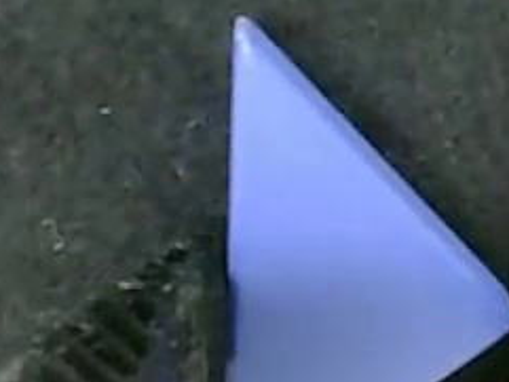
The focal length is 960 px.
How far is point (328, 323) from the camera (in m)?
0.12
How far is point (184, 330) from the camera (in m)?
0.12
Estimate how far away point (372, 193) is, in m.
0.11
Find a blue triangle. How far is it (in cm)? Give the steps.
Pixel: (362, 300)
Edges: (228, 269), (492, 277)
Apparent span = sqrt((492 - 228)^2 + (277 - 269)^2) = 264 px
True span ≈ 3.2 cm
Distance from the camera = focal length * true span / apparent span = 960 * 3.2 / 264 = 11.6 cm
